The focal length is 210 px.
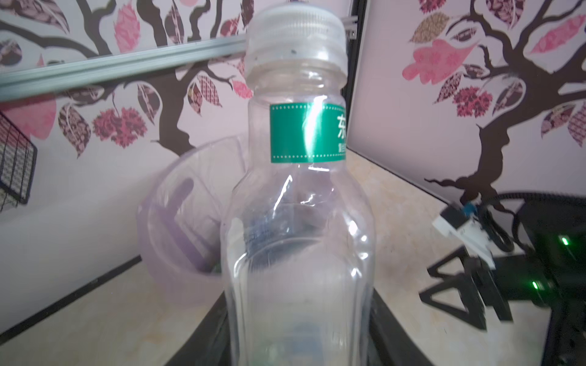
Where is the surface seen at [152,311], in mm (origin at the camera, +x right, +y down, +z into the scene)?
(-315, 279, 445)

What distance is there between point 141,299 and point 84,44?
0.480 metres

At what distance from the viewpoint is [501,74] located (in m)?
0.492

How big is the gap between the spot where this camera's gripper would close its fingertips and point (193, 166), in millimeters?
315

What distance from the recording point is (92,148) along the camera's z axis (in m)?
0.404

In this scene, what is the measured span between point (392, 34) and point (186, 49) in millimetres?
594

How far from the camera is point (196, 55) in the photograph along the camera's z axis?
0.421 m

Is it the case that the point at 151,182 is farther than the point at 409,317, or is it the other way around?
the point at 151,182

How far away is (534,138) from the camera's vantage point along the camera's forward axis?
1.620 ft

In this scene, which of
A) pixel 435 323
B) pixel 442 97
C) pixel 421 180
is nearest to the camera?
pixel 435 323

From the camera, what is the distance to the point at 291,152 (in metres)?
0.079

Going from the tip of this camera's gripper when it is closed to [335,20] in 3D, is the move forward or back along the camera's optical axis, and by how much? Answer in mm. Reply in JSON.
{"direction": "back", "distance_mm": 17}

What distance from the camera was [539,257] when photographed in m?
0.265

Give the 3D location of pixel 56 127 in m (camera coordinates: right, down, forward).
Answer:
(-0.421, -0.077, 0.358)

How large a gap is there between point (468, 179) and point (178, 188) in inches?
31.23

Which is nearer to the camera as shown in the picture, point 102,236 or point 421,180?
point 102,236

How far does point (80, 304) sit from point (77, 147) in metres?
0.332

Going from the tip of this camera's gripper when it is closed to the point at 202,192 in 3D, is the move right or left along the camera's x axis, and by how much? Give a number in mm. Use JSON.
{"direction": "left", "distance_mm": 174}

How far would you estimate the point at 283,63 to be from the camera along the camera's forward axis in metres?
0.074

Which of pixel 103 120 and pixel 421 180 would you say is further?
pixel 421 180

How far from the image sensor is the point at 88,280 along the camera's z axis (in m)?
0.503

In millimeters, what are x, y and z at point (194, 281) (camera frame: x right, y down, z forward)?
(-99, 96, 198)

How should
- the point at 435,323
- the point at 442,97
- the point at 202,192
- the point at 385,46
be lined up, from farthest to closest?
the point at 385,46 → the point at 442,97 → the point at 435,323 → the point at 202,192

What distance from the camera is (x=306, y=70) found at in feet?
0.246

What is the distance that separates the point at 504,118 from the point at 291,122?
2.299 feet

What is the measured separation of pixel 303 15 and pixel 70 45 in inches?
18.24

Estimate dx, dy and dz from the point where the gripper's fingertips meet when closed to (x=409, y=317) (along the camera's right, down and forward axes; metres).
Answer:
(0.238, 0.230, 0.336)
